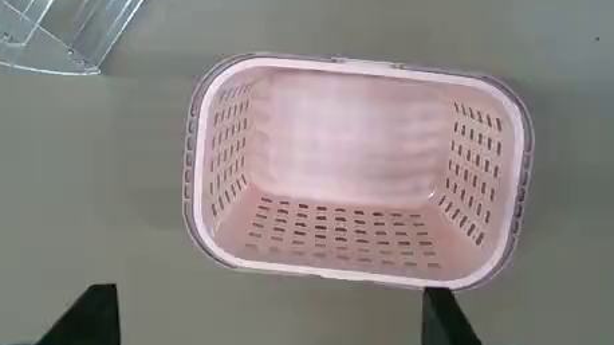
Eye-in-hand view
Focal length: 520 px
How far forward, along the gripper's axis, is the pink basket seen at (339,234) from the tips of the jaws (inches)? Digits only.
15.4

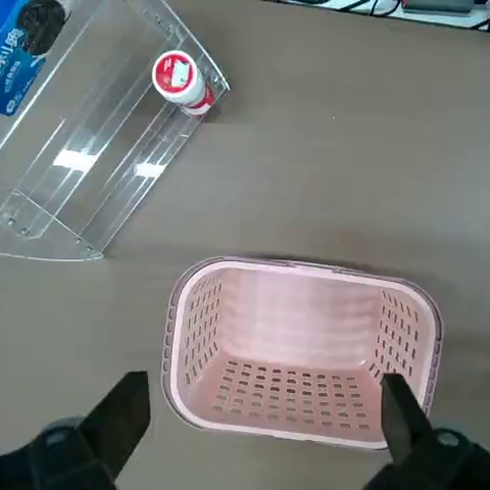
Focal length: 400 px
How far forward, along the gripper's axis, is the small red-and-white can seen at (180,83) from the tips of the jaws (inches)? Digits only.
12.9

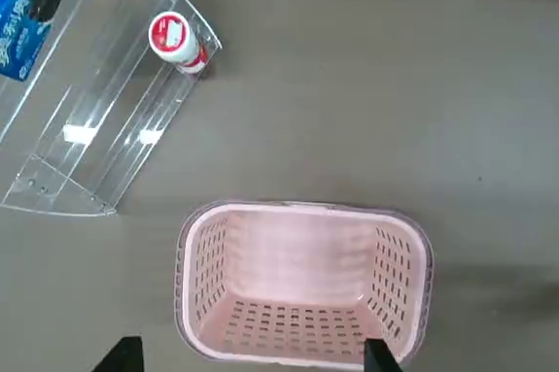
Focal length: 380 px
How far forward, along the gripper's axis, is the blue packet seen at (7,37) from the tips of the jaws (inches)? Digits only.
8.5

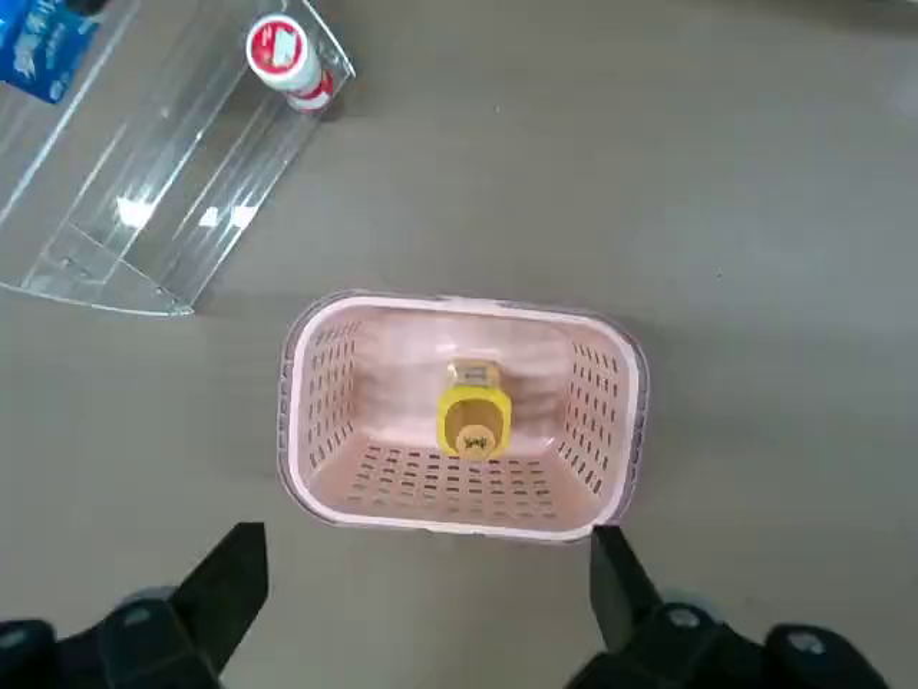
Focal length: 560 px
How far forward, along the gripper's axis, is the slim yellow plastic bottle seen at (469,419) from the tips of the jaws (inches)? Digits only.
10.9

